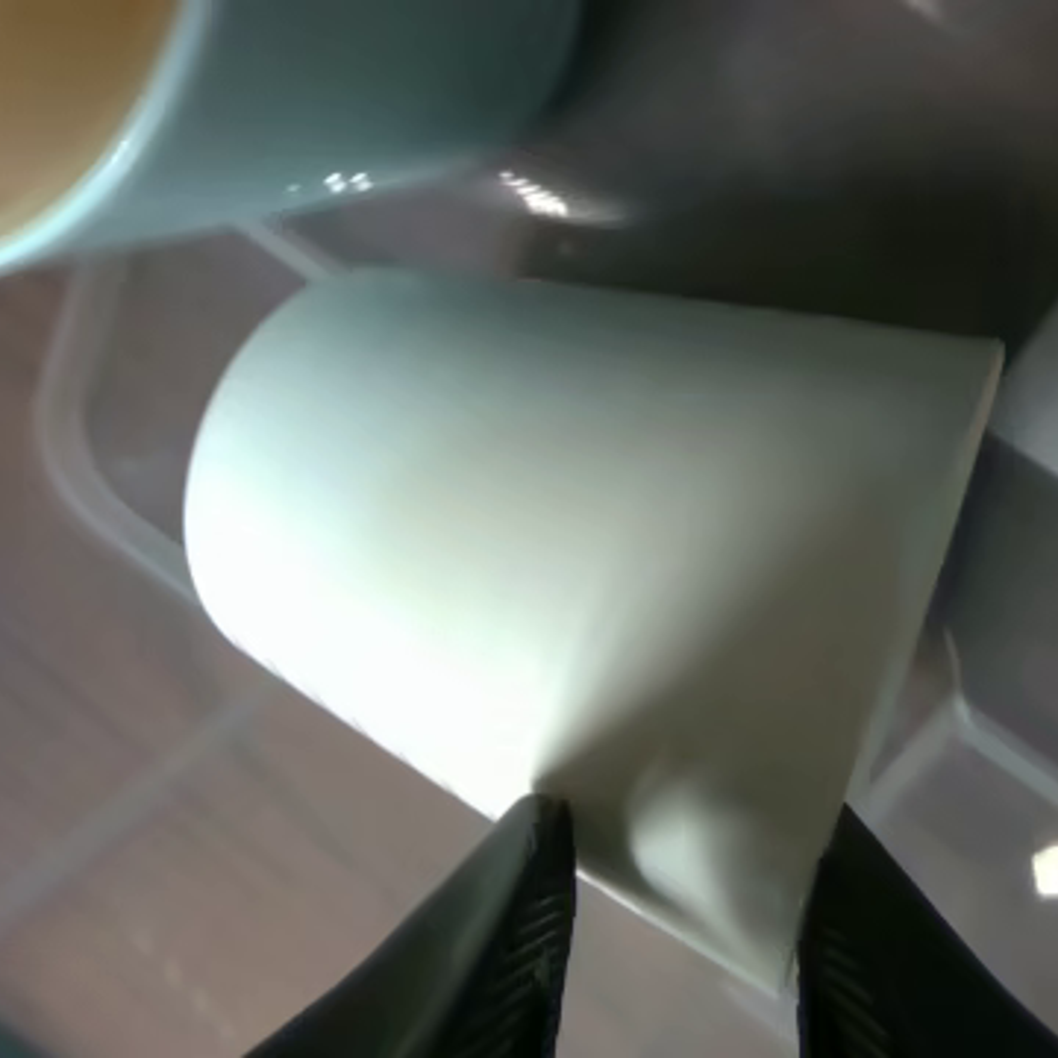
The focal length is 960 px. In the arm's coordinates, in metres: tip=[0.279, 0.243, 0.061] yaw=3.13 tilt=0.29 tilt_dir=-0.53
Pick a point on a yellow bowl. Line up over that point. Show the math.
Yellow bowl: at (45, 60)
Going straight down, the gripper lands at: (671, 875)
Offset right in the image ≈ -0.034 m
Offset up in the image ≈ 0.072 m
Image right, in the arm's axes = (cos(yaw), sin(yaw)) = (cos(3.13), sin(3.13)) = (-1.000, 0.012)
Image up, in the arm's axes = (-sin(yaw), cos(yaw)) = (-0.012, -1.000)
Move = offset right · image right + offset up · image up = -0.034 · (-1.000, 0.012) + 0.072 · (-0.012, -1.000) = (0.033, -0.072) m
New position = tip + move = (0.279, 0.243) + (0.033, -0.072) = (0.312, 0.171) m
Length of the move = √(0.033² + (-0.072)²) = 0.079 m
Lined up before moving (within 0.02 m)? 0.079 ≥ 0.02, so no
